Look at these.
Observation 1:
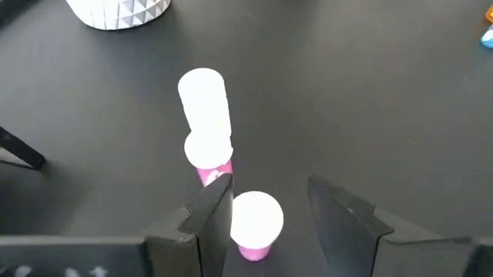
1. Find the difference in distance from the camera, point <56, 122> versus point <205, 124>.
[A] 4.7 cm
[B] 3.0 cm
[A] 4.7 cm
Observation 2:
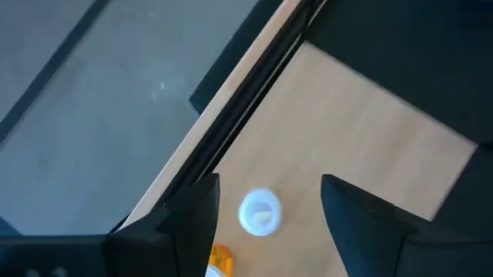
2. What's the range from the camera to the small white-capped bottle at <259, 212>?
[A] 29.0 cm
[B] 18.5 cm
[B] 18.5 cm
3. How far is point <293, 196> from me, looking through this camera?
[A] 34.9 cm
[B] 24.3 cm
[B] 24.3 cm
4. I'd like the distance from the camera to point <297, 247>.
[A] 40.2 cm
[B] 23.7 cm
[B] 23.7 cm
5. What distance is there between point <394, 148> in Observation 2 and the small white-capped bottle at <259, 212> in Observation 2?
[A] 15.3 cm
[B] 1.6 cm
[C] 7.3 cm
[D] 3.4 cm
[A] 15.3 cm
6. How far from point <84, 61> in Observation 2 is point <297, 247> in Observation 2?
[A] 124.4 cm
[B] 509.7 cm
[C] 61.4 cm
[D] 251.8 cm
[A] 124.4 cm
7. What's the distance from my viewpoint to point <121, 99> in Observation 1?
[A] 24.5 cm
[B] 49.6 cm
[A] 24.5 cm
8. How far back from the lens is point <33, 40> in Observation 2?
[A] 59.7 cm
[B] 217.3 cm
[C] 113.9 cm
[C] 113.9 cm
